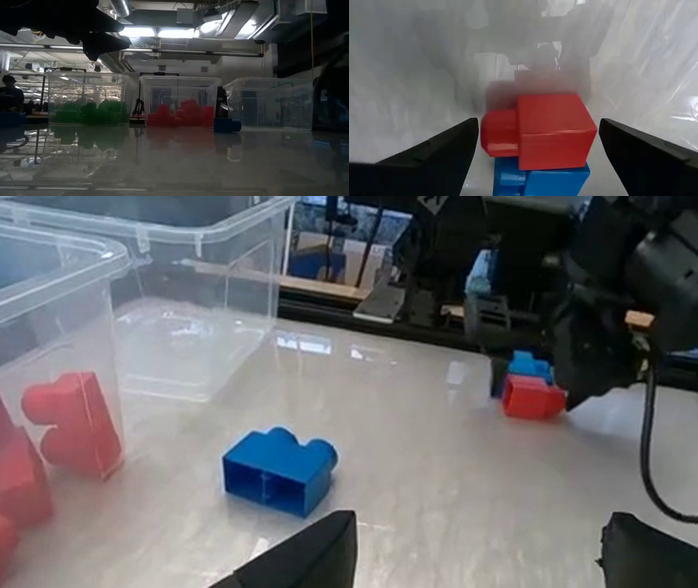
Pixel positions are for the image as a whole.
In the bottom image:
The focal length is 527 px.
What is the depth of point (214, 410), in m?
0.45
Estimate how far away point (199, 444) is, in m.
0.41
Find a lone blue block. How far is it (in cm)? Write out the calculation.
Pixel: (277, 469)
Edges: (228, 451), (331, 484)
Size in pixels = sqrt((331 - 228)^2 + (484 - 451)^2) = 108 px
Real size ≈ 7.2 cm
Depth = focal length * real size / size in pixels = 527 * 7.2 / 108 = 35.1 cm
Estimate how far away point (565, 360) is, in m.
0.40
